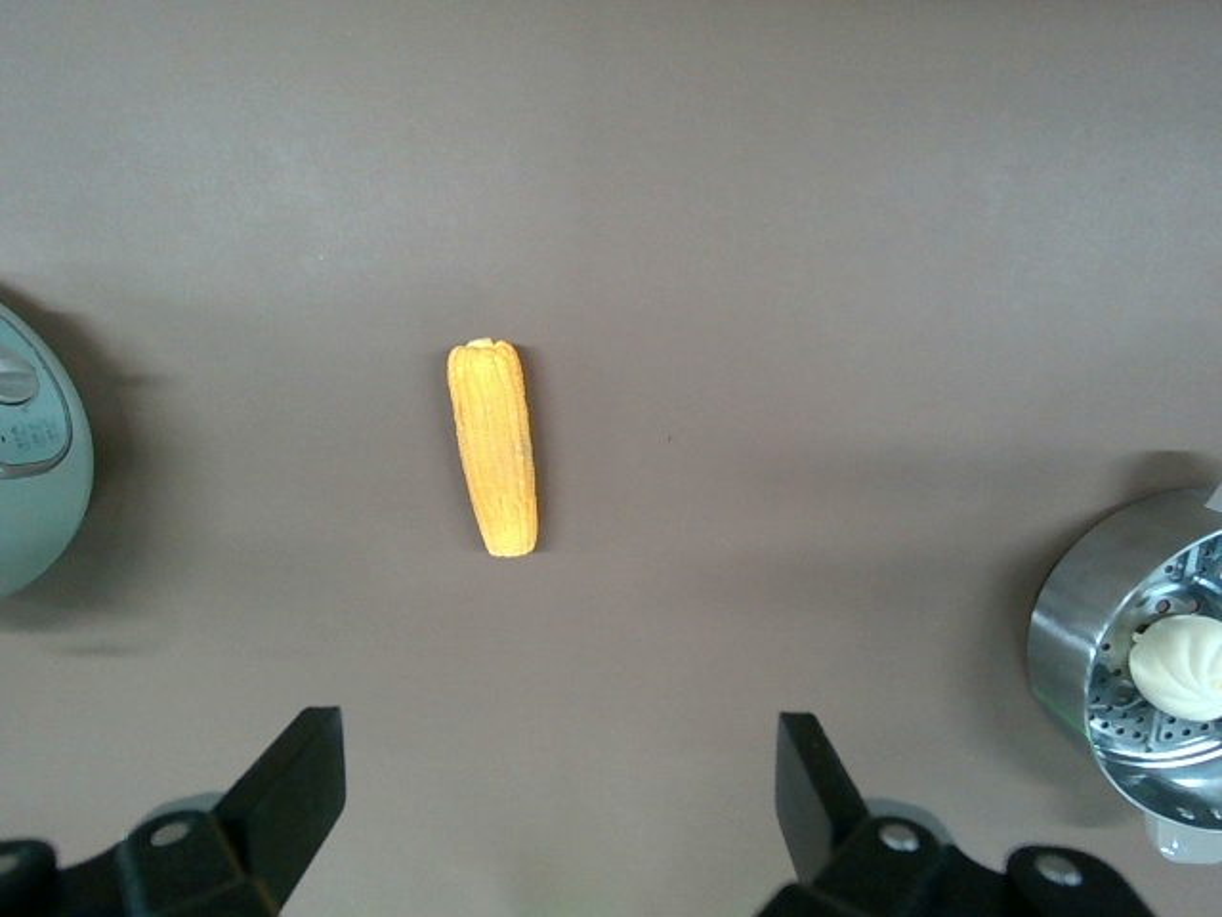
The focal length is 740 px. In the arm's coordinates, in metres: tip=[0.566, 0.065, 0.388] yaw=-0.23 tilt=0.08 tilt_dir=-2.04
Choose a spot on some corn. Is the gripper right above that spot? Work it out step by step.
Corn: pixel (482, 367)
Where the gripper would land: (605, 443)
Gap right in the image ~ -0.079 m
Gap up in the image ~ 0.058 m
Image right, in the arm's axes = (cos(yaw), sin(yaw)) = (cos(-0.23), sin(-0.23)) = (0.974, -0.228)
Image up, in the arm's axes = (-sin(yaw), cos(yaw)) = (0.228, 0.974)
Move = gap right * image right + gap up * image up = -0.079 * (0.974, -0.228) + 0.058 * (0.228, 0.974) = (-0.064, 0.075) m
Target = tip + move = (0.566, 0.065) + (-0.064, 0.075) = (0.502, 0.140) m
Length of the move = sqrt((-0.064)**2 + 0.075**2) = 0.099 m
Lined up (within 0.02 m)? 0.099 >= 0.02, so no
